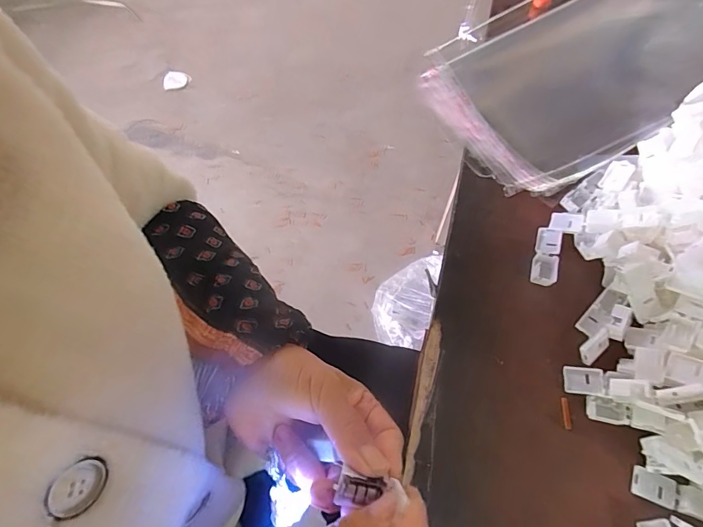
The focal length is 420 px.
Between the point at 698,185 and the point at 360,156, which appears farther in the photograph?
the point at 360,156

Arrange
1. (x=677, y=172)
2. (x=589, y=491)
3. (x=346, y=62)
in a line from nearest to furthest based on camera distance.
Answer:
(x=589, y=491)
(x=677, y=172)
(x=346, y=62)

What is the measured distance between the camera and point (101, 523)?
7.23 inches

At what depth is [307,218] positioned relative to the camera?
1.255 metres

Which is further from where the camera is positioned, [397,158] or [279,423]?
[397,158]

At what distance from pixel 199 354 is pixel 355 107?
51.51 inches

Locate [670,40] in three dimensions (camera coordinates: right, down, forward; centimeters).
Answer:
(36.4, -25.5, 46.5)

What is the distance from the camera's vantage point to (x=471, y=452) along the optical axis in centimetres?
30.2

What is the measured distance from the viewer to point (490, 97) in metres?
0.449

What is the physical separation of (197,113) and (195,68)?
22.6cm

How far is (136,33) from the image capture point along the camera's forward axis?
1.629 m

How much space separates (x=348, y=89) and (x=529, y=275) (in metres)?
1.276

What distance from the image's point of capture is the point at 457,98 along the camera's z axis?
438 millimetres

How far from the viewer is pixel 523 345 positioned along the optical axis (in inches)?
13.09

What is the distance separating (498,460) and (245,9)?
1.921 m

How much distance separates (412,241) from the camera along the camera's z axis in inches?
46.73

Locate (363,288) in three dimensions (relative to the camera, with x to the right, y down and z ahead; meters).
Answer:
(0.033, 0.069, 1.135)

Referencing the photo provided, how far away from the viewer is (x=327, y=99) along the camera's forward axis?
146.5 cm

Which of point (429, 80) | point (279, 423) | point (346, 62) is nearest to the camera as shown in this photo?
point (279, 423)

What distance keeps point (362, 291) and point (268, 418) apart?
884 millimetres

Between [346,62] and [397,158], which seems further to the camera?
[346,62]

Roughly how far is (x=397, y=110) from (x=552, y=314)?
1.183 m

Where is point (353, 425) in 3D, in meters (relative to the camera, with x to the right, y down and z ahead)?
(0.002, 0.089, 0.228)
